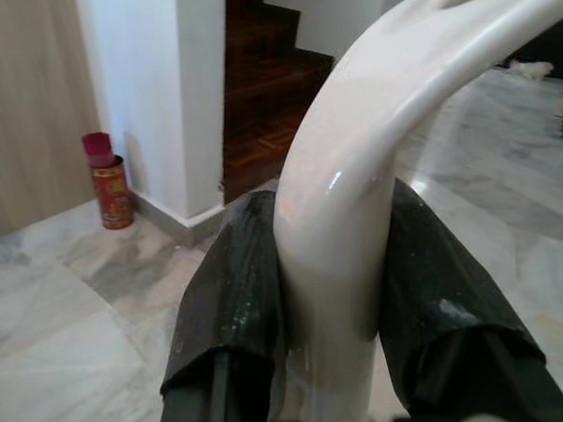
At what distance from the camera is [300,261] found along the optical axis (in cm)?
6.4

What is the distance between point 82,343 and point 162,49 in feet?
2.521

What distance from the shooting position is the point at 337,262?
6.2 centimetres

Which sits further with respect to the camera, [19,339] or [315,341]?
[19,339]

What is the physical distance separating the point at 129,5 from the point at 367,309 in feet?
3.673

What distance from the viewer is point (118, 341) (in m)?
0.956

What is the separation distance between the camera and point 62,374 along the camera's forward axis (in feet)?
2.895

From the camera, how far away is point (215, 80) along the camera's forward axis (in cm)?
100.1

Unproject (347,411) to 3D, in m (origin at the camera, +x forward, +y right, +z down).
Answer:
(0.088, 0.015, 0.046)

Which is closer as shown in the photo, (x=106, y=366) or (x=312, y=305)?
(x=312, y=305)

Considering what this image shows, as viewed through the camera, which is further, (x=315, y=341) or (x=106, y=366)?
(x=106, y=366)

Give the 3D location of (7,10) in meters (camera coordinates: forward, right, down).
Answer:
(0.949, -0.695, -0.508)

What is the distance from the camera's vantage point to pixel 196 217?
4.021 feet

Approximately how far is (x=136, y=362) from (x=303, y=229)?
99.9 cm

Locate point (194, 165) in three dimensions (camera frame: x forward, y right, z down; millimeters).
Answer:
(1097, -253, -134)

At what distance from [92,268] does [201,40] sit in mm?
736

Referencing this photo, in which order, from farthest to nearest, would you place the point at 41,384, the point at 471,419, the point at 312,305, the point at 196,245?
the point at 196,245, the point at 41,384, the point at 471,419, the point at 312,305

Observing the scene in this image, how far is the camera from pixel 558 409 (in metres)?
0.086

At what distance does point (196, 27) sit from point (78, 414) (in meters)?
0.917

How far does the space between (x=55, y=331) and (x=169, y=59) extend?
2.463ft

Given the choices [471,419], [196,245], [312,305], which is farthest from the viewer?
[196,245]

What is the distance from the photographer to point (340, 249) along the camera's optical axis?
0.200ft

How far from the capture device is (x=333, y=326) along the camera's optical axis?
71 mm
